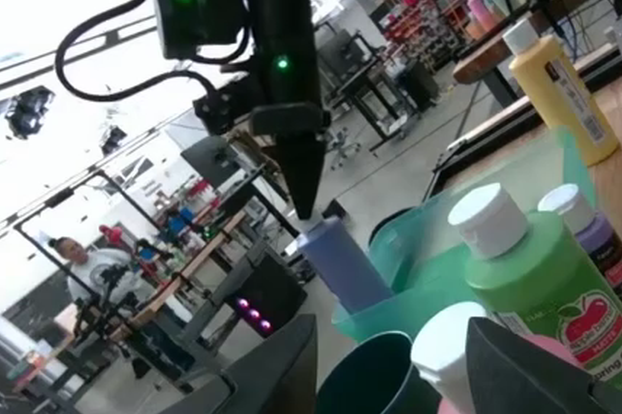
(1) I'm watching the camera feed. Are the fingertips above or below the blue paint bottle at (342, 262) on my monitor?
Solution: Below
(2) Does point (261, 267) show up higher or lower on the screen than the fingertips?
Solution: Higher
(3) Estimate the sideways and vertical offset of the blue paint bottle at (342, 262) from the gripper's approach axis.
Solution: Left 2.6 centimeters, then down 9.6 centimeters
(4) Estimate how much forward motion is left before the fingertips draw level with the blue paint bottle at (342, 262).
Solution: Approx. 32.5 centimeters
